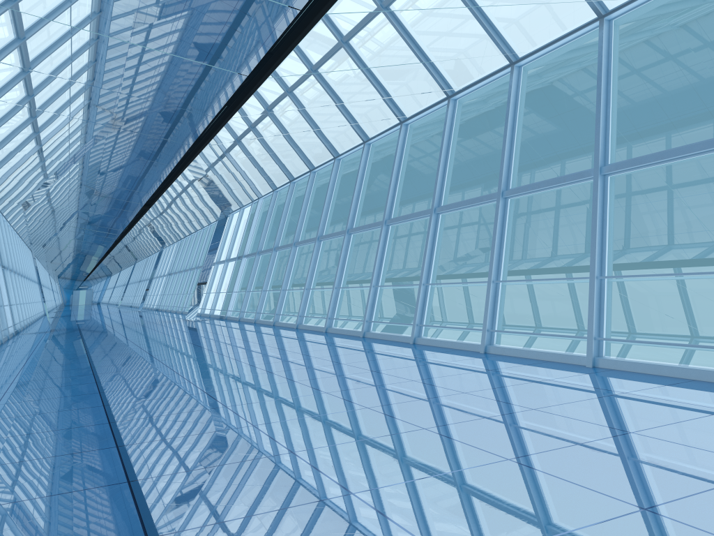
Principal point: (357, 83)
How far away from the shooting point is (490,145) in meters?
46.9

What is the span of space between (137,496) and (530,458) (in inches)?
87.9

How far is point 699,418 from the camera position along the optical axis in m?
4.15

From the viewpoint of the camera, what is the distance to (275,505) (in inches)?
116

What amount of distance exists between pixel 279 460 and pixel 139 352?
8825mm

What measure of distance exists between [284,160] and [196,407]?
956 centimetres

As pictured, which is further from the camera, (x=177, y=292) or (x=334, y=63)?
(x=177, y=292)

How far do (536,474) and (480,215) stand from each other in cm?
4145

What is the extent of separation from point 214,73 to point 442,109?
131 feet

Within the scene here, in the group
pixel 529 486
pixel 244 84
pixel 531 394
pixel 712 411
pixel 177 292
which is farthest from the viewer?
pixel 177 292

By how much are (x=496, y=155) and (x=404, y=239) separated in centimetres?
1312

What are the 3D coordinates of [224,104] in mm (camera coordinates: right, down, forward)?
(-1911, 294, 8494)

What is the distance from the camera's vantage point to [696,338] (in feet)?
159

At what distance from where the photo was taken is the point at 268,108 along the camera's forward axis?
9155 mm

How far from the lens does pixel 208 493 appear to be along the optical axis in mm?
3183

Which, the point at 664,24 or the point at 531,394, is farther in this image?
the point at 664,24

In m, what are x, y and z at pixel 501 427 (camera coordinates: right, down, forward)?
(1.03, 2.45, 4.21)

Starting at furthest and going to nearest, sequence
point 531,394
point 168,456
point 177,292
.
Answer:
point 177,292, point 531,394, point 168,456

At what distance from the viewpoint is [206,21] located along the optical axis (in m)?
6.19

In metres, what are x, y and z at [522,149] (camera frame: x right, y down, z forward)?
(13.63, 5.36, 48.59)

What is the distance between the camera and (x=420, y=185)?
134ft

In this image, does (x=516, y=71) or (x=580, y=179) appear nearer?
(x=580, y=179)

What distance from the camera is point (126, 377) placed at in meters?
7.84
